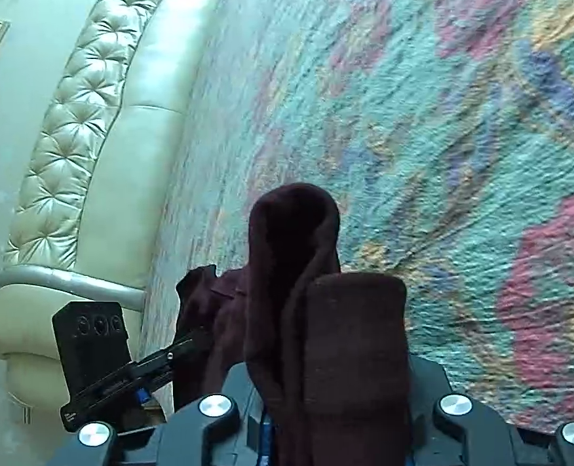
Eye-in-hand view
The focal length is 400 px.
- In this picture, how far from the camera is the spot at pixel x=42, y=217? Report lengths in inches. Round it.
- 45 in
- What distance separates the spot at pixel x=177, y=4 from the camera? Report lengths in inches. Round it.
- 52 in
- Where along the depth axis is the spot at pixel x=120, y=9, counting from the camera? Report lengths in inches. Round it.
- 52 in
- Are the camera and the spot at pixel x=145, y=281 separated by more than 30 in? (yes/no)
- Yes
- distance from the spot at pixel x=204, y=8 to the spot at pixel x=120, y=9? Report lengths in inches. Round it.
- 13 in
